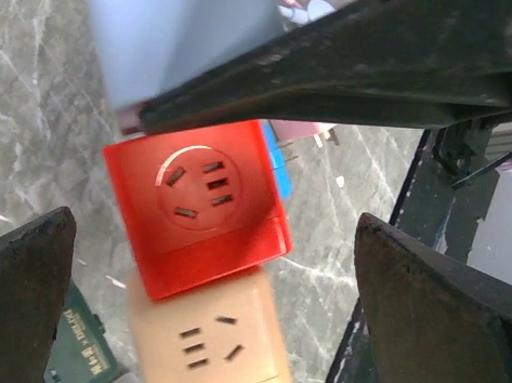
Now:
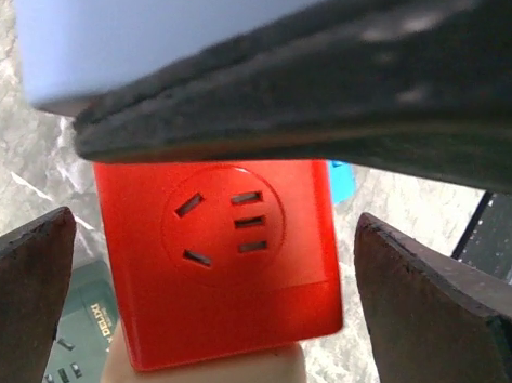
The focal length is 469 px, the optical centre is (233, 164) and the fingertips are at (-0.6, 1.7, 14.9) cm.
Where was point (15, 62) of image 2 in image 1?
out of view
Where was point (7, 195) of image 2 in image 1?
out of view
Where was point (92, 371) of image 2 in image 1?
[71, 373]
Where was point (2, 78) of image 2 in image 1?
out of view
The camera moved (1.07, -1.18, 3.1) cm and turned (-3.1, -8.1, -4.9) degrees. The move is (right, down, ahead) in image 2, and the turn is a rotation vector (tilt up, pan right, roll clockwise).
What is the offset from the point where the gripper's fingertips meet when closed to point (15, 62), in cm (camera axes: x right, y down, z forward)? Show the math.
Match in image 1: out of view, so can't triangulate
Estimated depth: about 27.2 cm
Right of the camera = (x - centre x) * depth / focal length = (15 - 233) * 27.2 / 469 = -12.6 cm
Down from the camera = (y - centre y) * depth / focal length = (62 - 164) * 27.2 / 469 = -5.9 cm
Offset = (right, down, depth) - fingertips = (-12.6, -5.9, 27.2) - (-0.6, 1.7, 14.9) = (-12.0, -7.6, 12.3) cm
If I closed now, would that point be between the fingertips? no
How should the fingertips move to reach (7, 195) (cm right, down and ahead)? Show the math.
Match in image 1: out of view, so can't triangulate
Estimated depth: about 27.1 cm
Right of the camera = (x - centre x) * depth / focal length = (7 - 233) * 27.1 / 469 = -13.1 cm
Down from the camera = (y - centre y) * depth / focal length = (195 - 164) * 27.1 / 469 = 1.8 cm
Offset = (right, down, depth) - fingertips = (-13.1, 1.8, 27.1) - (-0.6, 1.7, 14.9) = (-12.5, 0.1, 12.2) cm
If I closed now, would that point be between the fingertips? no
